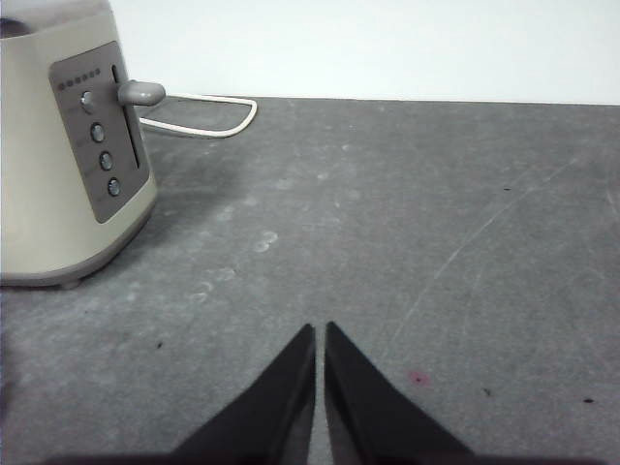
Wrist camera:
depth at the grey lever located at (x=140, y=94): 32cm
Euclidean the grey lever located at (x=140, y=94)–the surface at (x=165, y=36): 46cm
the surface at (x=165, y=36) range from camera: 71cm
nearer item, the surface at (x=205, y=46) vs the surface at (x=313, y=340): The surface at (x=313, y=340)
